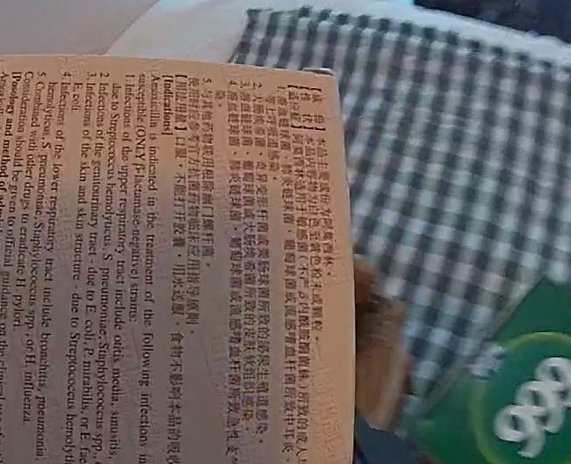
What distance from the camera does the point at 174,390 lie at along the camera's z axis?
8.1 centimetres

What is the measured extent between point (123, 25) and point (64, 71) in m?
0.417

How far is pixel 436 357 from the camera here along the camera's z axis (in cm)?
29.7

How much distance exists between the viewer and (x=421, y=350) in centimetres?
30.0

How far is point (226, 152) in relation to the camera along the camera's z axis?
0.302ft

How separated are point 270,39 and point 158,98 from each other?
0.357 meters

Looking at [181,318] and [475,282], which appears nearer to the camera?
[181,318]

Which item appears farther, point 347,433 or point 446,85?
point 446,85

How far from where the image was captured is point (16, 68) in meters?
0.086

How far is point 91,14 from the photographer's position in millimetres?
426

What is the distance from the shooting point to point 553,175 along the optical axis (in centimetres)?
31.8

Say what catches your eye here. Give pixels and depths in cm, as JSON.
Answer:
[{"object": "beige medicine box", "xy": [140, 346], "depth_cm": 8.1}]

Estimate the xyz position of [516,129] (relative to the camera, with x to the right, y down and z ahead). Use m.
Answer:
(0.158, -0.065, 0.336)

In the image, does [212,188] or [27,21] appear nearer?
[212,188]

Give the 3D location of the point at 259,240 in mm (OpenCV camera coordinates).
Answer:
(-4, 1, 91)

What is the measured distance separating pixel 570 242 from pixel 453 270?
0.078 metres

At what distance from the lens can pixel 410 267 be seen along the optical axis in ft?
1.031

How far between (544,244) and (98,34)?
1.294 ft
